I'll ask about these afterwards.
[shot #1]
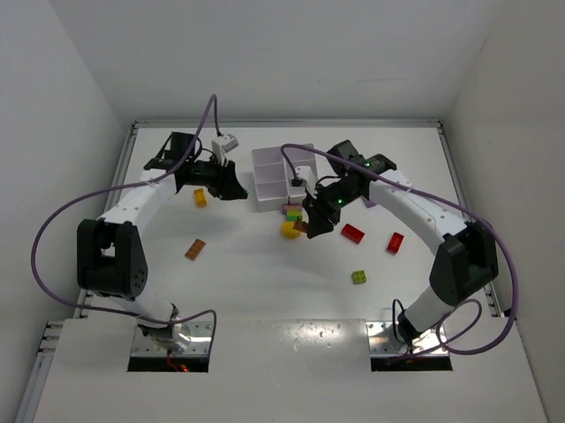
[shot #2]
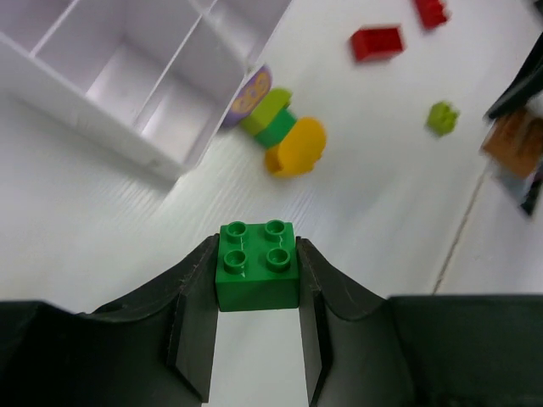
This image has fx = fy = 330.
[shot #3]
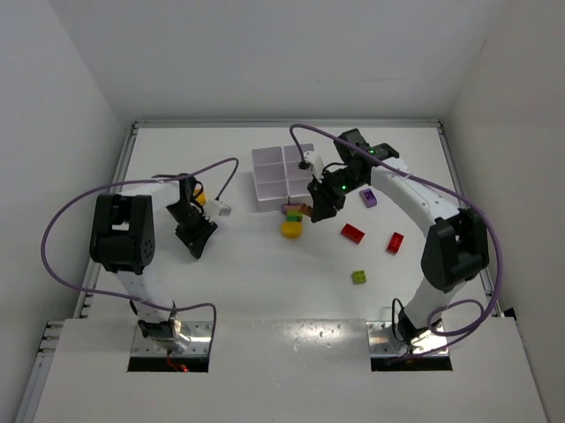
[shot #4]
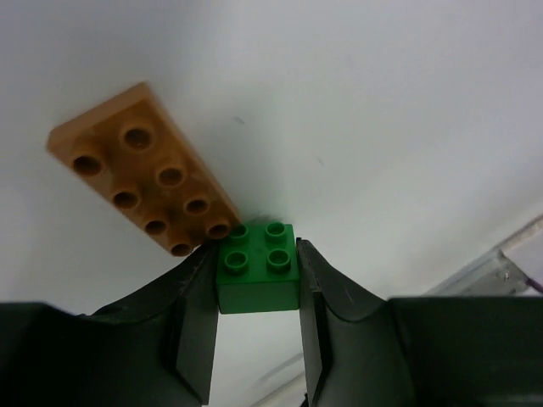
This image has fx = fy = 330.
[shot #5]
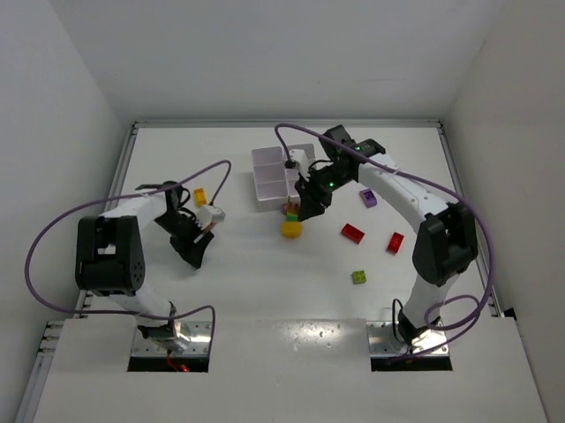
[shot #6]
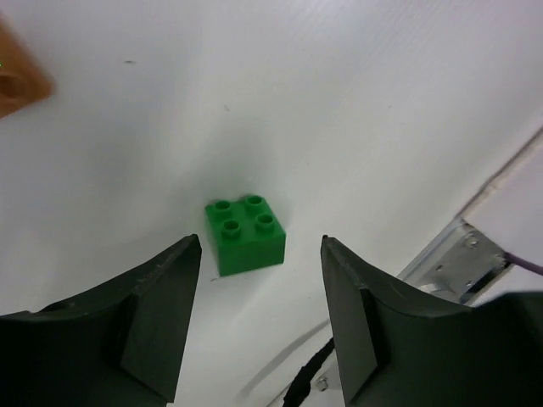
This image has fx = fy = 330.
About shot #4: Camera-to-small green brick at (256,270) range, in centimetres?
Approximately 12.4 centimetres
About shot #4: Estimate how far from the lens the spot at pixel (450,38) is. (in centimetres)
Approximately 10.8 centimetres
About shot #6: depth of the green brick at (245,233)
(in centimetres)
Approximately 14.9 centimetres
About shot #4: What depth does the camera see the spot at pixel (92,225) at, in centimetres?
Approximately 12.0 centimetres
